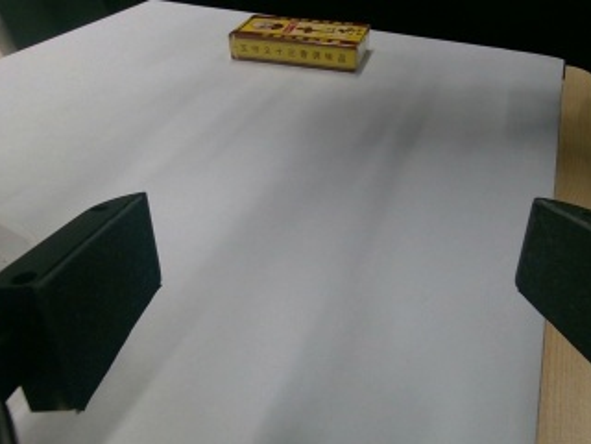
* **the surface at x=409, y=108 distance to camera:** 12.4 inches.
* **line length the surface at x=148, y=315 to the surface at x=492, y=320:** 6.1 inches.
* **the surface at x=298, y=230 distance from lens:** 8.7 inches.
